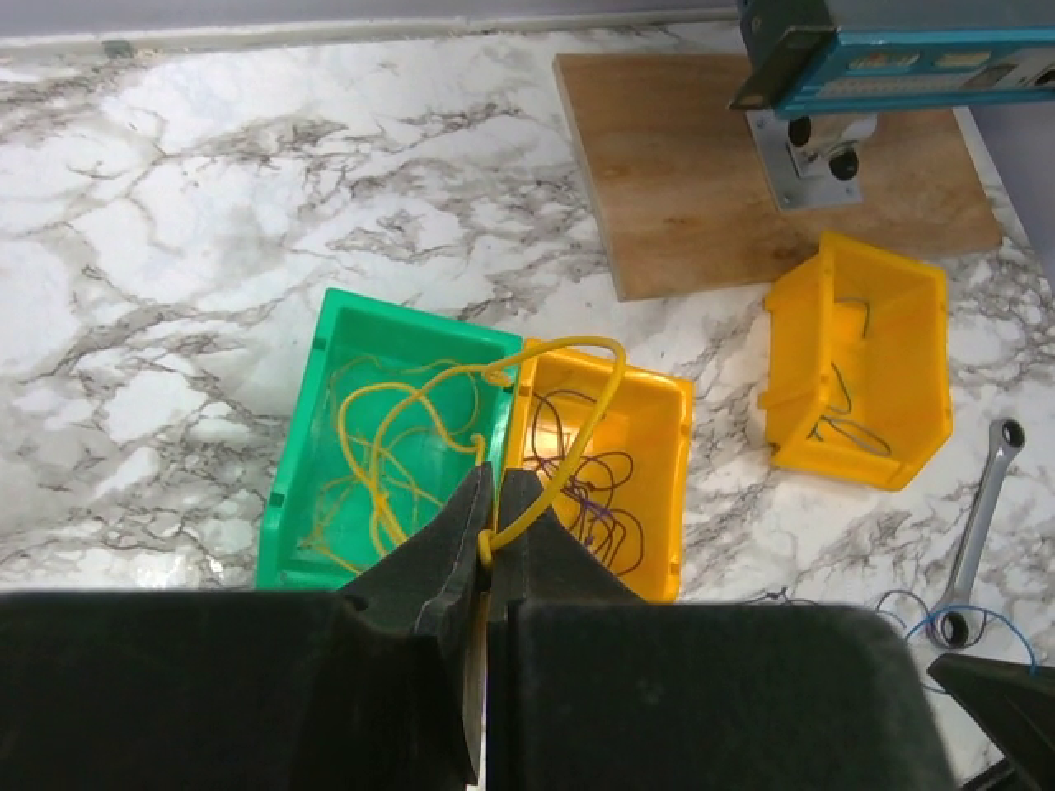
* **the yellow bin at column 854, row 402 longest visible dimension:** 185mm.
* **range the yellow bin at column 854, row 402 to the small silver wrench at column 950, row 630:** 205mm.
